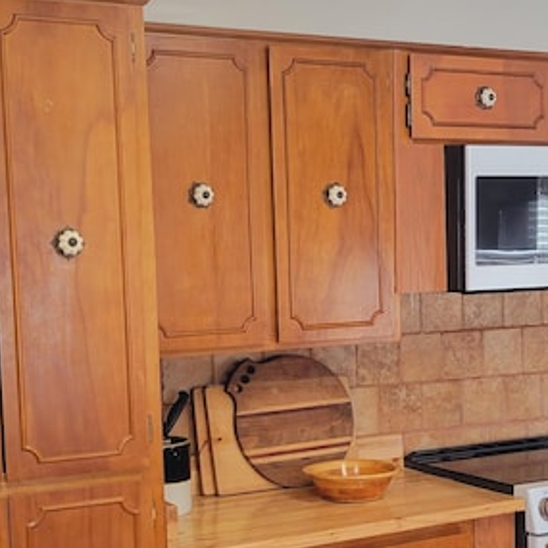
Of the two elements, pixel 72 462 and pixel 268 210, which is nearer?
pixel 72 462

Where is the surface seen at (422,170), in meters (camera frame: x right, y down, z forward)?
(0.41, -0.29, 3.31)

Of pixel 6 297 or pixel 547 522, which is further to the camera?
pixel 547 522

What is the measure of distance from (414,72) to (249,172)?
571 mm

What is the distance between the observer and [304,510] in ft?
10.0

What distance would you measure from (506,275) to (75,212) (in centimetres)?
131

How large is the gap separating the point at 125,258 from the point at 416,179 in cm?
99

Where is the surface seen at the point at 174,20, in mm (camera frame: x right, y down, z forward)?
(-240, -615, 2993)

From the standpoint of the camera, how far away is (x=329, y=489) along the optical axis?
3.12 m

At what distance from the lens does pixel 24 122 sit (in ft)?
8.41

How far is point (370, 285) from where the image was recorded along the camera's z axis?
3.23 m

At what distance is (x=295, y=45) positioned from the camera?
3.14m

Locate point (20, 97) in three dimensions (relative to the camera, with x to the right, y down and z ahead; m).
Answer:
(-0.52, -0.36, 2.56)

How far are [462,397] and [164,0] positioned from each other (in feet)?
4.99

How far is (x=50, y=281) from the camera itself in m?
2.59

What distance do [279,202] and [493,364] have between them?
1040 millimetres

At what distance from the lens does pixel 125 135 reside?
2.65 m

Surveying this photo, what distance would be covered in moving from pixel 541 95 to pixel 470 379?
2.94 feet

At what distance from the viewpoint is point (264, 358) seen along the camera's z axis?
3.37 m

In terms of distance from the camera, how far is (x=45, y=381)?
8.45 ft
